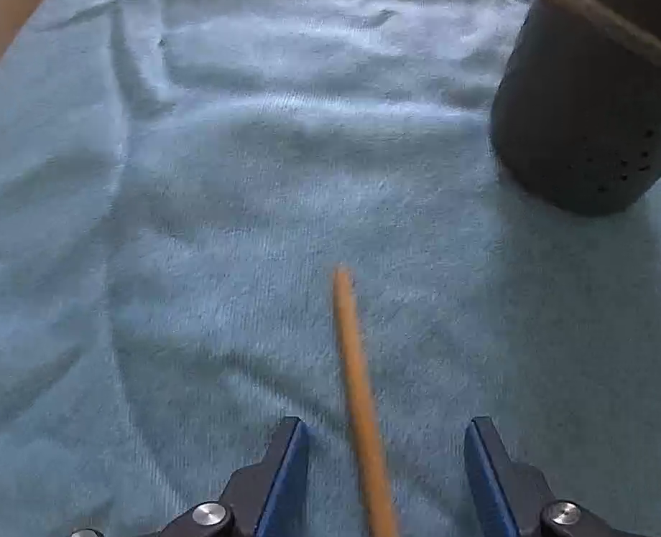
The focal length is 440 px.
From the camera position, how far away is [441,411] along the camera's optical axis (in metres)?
0.126

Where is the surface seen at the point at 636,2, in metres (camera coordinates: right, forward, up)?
(0.070, 0.074, 0.069)

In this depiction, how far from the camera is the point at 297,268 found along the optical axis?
144 millimetres

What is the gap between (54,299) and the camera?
5.56 inches

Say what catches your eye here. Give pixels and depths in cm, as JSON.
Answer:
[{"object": "dark perforated utensil holder", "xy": [620, 87], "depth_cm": 9.6}, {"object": "wooden chopstick", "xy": [369, 447], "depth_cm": 11.9}, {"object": "blue towel", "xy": [262, 138], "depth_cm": 16.4}]

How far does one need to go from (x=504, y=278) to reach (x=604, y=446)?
0.069m

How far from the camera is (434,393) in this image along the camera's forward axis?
12.8 centimetres

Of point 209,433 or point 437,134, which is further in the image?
point 437,134

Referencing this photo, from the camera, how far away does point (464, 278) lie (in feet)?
0.467

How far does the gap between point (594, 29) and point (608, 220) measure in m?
0.088

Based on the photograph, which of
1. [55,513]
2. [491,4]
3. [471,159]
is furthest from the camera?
[491,4]

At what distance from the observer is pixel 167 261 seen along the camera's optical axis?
0.146 metres

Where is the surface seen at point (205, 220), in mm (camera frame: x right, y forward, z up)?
(-44, 151, 18)

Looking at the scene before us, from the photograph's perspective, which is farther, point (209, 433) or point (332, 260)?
point (332, 260)

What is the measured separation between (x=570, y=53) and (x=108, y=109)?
0.601 ft

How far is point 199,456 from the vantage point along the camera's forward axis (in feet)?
0.399

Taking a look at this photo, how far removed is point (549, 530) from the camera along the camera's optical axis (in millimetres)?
62

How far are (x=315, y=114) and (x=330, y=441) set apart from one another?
0.121m
